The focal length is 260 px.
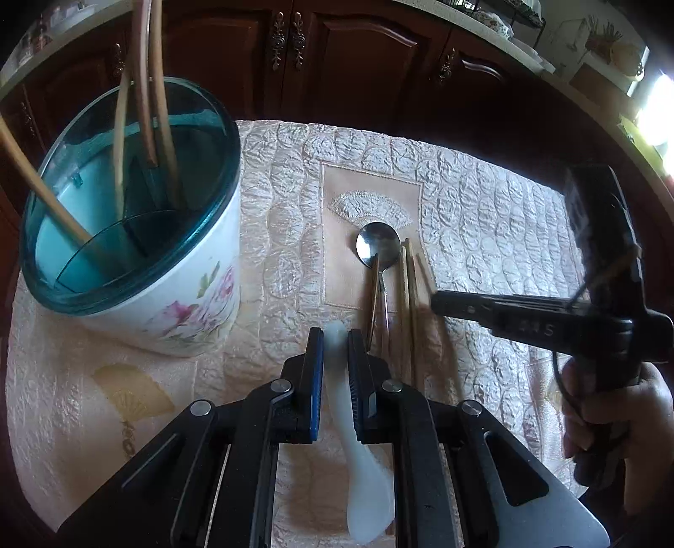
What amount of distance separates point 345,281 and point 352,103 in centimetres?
61.0

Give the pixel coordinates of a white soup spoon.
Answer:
(369,493)

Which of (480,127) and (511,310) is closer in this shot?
(511,310)

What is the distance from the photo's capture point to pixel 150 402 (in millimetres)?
131

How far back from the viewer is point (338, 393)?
0.136 metres

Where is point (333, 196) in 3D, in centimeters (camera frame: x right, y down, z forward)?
(0.0, -7.3, 23.3)

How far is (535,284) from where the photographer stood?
0.816 ft

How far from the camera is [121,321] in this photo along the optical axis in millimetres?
69

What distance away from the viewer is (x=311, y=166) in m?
0.225

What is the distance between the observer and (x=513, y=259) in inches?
10.14

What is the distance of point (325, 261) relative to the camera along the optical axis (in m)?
0.210

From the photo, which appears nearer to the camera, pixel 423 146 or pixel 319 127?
pixel 319 127

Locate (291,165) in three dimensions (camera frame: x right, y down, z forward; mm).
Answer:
(-39, -102, 221)

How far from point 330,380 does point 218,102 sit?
0.158 meters

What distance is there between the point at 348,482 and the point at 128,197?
0.223 m

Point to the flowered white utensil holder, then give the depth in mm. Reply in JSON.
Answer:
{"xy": [185, 304], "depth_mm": 91}

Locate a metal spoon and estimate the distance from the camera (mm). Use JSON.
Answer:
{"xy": [378, 249], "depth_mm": 223}

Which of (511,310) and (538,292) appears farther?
(538,292)

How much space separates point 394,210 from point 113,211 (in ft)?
0.760

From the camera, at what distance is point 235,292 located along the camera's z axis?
0.494 ft
